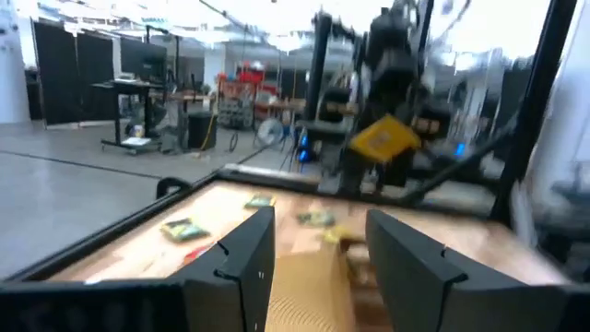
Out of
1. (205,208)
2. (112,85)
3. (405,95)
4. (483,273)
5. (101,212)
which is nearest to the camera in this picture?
(483,273)

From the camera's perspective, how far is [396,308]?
82mm

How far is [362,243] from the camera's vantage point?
416 millimetres

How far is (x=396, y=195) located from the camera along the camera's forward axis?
0.736 meters

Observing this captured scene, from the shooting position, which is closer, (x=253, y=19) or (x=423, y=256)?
(x=423, y=256)

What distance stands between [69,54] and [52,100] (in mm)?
593

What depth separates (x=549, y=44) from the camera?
1.888ft

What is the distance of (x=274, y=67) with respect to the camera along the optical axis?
434.3 cm

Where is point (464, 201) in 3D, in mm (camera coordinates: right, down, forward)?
(417, 82, 744)

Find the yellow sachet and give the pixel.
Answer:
[385, 138]

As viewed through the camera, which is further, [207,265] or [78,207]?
[78,207]

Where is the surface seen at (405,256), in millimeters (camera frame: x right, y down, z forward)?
(28, 23, 77)

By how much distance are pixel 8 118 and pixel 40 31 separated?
1.166 meters

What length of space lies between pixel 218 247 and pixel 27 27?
5.050m

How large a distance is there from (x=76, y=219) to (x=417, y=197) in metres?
2.128

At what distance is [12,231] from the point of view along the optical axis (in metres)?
1.747

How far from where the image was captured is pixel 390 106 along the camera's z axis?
15.47 inches

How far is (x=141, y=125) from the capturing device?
3705 millimetres
